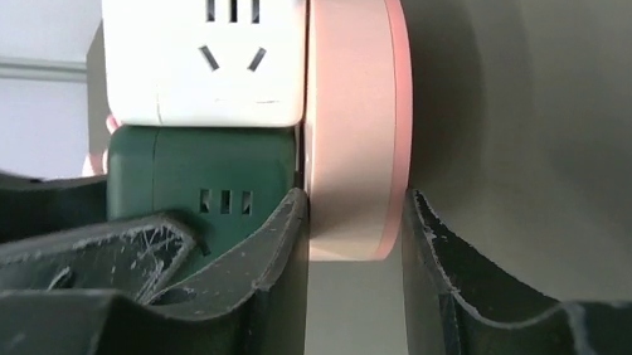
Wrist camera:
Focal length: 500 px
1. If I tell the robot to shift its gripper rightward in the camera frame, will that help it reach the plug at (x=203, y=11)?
no
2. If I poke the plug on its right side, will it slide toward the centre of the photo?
no
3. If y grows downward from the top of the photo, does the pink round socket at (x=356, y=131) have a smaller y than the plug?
no
